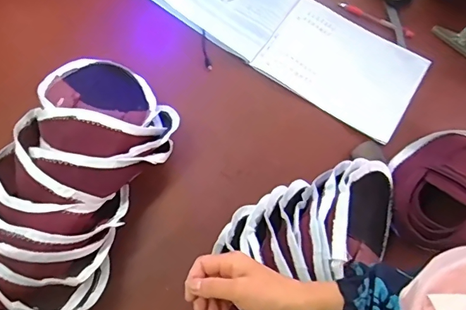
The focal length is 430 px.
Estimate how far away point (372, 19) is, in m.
0.875
